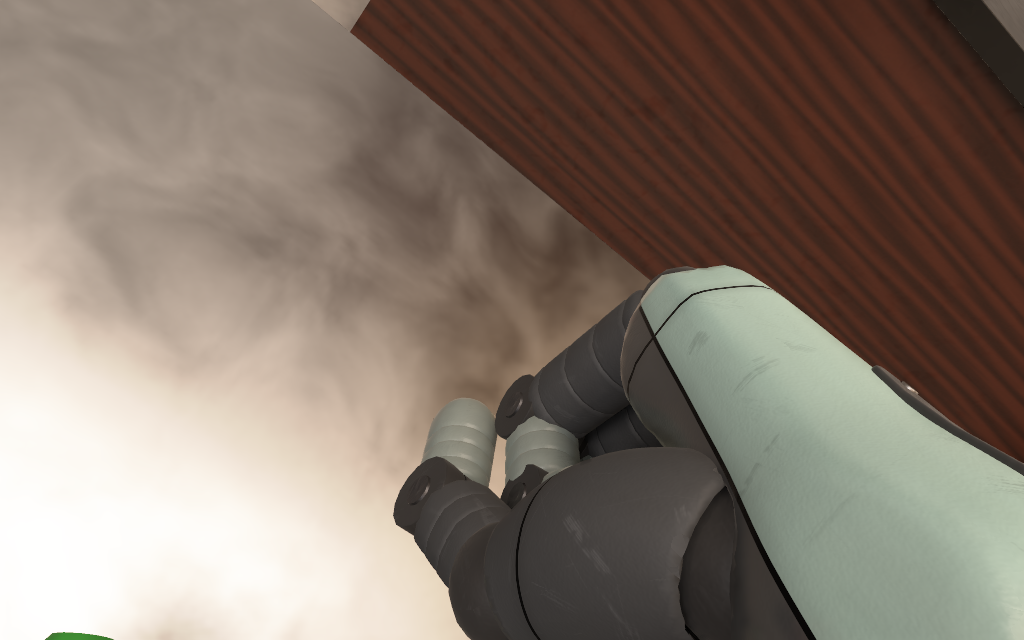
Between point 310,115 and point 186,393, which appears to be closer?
point 186,393

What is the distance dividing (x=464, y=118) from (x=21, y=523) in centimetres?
150.4

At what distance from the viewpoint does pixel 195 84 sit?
0.34m

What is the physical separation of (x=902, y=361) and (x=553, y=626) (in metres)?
1.95

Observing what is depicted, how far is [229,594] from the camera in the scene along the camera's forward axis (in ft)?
0.85

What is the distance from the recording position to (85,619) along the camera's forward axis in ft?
0.76

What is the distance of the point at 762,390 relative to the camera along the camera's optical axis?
0.10m

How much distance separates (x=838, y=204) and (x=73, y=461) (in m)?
1.57

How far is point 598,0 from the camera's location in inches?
54.33

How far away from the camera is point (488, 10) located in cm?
145.2

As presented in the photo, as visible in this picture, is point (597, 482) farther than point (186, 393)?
No

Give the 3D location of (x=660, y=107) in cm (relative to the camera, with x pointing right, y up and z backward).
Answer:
(29.8, 42.6, -150.1)

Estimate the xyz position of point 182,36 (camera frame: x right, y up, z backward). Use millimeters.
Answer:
(-153, 131, -347)

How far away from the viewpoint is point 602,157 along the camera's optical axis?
162.4 cm

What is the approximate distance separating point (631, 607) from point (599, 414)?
6.4 cm

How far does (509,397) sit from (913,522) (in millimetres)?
108

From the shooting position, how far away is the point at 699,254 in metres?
1.74

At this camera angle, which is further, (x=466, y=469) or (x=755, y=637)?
(x=466, y=469)

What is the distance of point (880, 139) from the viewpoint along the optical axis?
4.677 feet

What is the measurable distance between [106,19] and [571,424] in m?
0.29

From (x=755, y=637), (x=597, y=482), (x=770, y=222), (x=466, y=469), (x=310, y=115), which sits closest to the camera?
(x=755, y=637)

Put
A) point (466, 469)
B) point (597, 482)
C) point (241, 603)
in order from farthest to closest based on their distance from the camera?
point (241, 603) → point (466, 469) → point (597, 482)

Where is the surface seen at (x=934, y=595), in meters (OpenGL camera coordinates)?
(0.039, -0.025, -0.069)
